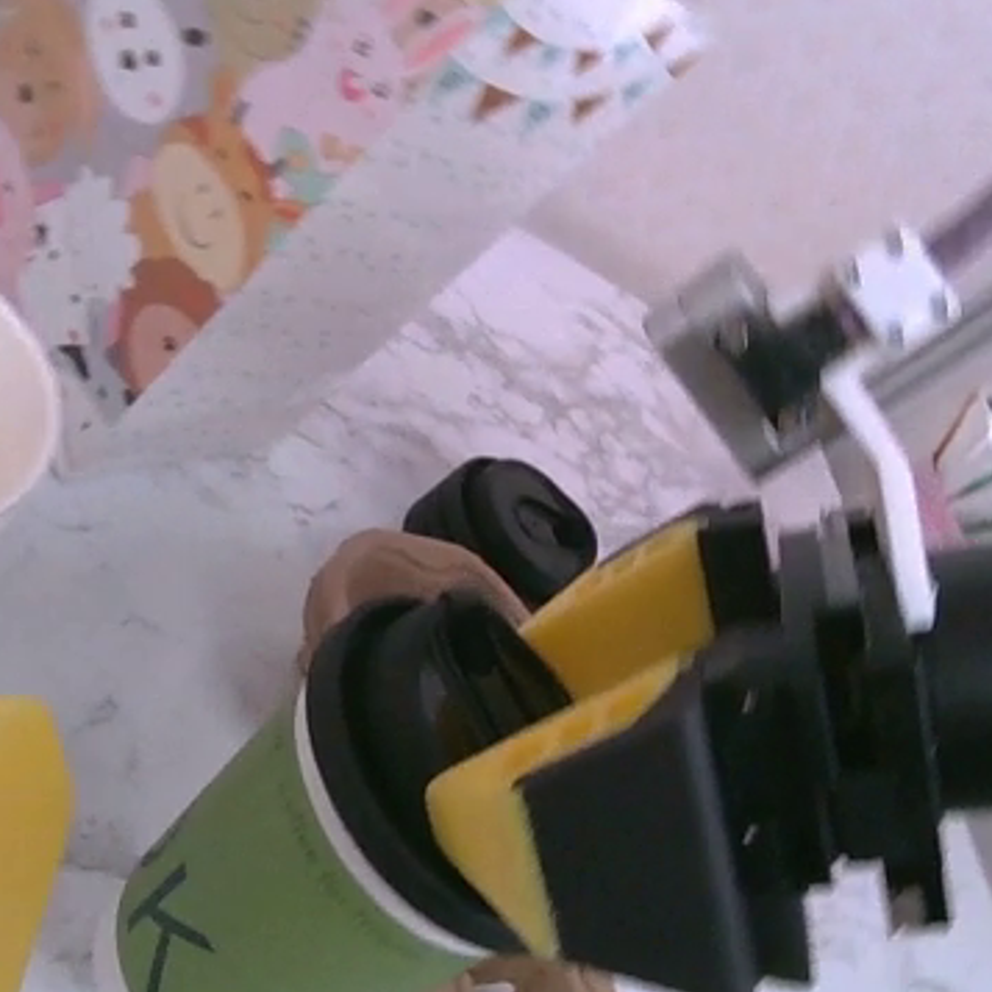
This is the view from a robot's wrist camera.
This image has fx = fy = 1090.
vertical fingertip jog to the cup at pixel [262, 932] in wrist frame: 14 centimetres down.
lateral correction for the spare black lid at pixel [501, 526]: Left.
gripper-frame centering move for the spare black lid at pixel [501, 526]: 3 centimetres to the left, then 21 centimetres down.
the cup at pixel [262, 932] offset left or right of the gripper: 7 centimetres to the left.
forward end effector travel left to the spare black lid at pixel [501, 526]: 34 centimetres.
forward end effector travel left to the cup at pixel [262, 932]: 8 centimetres.
